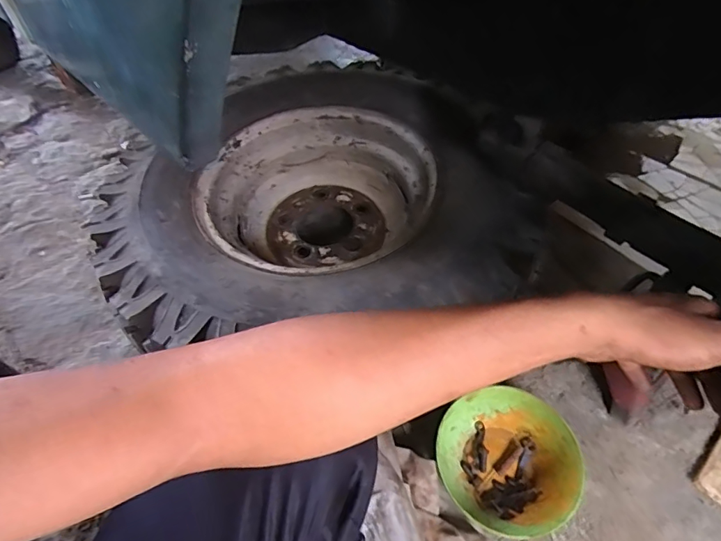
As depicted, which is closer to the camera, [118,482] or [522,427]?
[118,482]

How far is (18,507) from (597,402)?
81.3cm

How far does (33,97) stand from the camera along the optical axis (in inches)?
51.99

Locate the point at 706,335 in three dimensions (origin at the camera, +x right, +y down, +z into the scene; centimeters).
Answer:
(21.5, 4.0, 29.4)

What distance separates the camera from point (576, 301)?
0.30 meters

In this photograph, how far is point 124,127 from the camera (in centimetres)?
129.3

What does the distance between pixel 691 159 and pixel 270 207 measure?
3.445 feet

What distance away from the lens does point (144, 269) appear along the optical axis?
0.70 meters

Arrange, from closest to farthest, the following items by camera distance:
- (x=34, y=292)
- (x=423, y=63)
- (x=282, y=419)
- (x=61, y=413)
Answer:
(x=61, y=413), (x=282, y=419), (x=423, y=63), (x=34, y=292)

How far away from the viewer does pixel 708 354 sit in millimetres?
292

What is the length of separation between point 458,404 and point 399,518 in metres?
0.21

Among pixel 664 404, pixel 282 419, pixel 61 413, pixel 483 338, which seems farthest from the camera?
pixel 664 404

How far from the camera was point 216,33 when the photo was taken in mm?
205

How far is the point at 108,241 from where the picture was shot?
2.459 feet

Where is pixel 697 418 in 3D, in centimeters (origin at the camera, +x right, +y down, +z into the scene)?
(53.6, 23.4, 75.8)

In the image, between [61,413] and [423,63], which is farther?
[423,63]

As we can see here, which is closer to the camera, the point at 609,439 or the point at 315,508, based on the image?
the point at 315,508

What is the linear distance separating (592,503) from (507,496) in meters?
0.13

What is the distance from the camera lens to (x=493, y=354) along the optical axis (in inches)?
11.49

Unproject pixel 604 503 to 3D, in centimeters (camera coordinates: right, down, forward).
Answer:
(35.4, 33.8, 69.3)

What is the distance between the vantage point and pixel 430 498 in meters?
0.66

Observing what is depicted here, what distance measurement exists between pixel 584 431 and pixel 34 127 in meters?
1.48

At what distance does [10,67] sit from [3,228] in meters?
0.79
